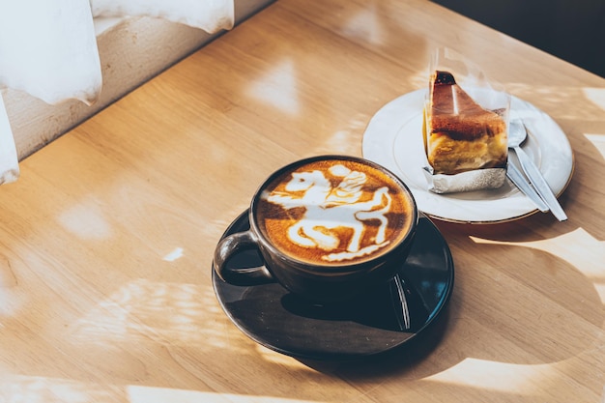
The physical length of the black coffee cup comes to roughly 0.14 metres.
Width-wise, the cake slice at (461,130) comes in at 0.06 metres.
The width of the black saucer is 0.15 metres.
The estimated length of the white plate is 0.16 metres.
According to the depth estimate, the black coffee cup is 0.75 metres from the camera.
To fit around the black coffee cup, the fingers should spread 0.10 metres.
